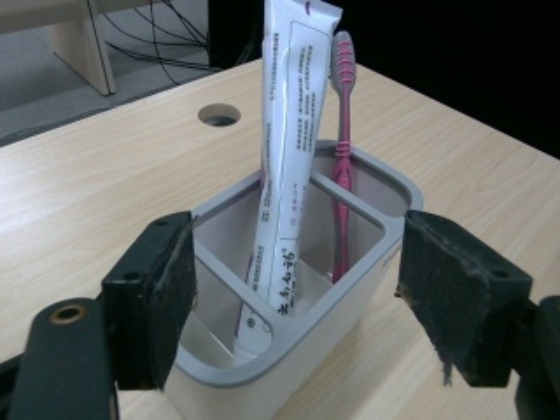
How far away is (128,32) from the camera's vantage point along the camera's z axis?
1.99 m

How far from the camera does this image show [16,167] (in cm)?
35.2

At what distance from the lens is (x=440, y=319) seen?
8.5 cm

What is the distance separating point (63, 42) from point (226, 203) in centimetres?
194.4

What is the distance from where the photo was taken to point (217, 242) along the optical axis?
0.20 m

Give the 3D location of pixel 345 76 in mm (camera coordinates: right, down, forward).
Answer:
(34, -70, 198)

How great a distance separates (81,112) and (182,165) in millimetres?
1431

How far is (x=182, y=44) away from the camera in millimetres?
2006

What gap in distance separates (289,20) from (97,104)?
1674 millimetres

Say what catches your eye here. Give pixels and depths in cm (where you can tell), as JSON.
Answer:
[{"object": "pale grey divided holder", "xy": [315, 333]}, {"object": "pink toothbrush", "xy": [343, 149], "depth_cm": 21.9}, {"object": "white toothpaste tube", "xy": [291, 130], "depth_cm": 18.0}]

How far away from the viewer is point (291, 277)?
0.18 metres

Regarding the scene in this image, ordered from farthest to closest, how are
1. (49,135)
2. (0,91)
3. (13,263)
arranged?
(0,91) → (49,135) → (13,263)

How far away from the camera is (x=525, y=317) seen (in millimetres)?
70

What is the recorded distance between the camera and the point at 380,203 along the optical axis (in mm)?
223

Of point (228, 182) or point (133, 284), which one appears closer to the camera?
point (133, 284)

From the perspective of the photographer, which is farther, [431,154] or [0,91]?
[0,91]

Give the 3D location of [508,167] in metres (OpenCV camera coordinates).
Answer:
(0.250, -0.047, 0.421)

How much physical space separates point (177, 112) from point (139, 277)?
0.40 meters
